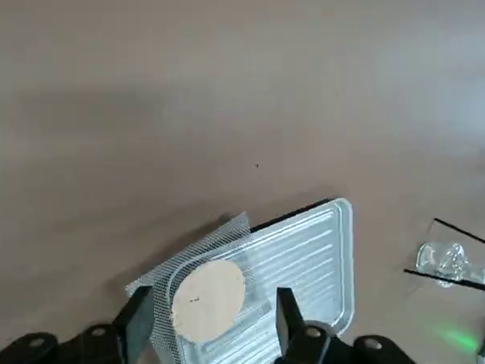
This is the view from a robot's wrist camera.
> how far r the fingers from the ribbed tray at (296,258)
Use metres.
about 0.23 metres
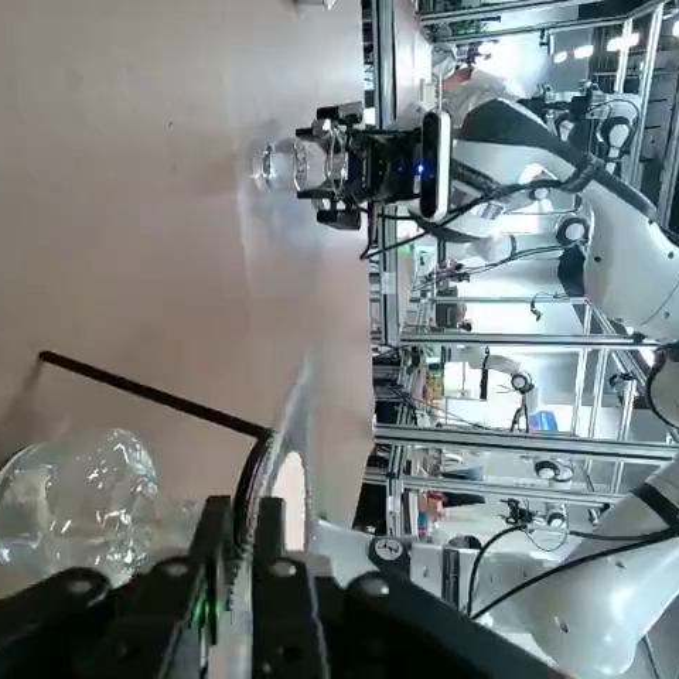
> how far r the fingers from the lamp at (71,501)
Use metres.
about 0.12 metres
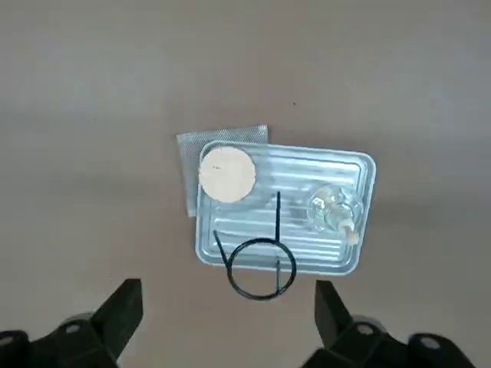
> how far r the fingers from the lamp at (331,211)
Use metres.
about 0.33 metres
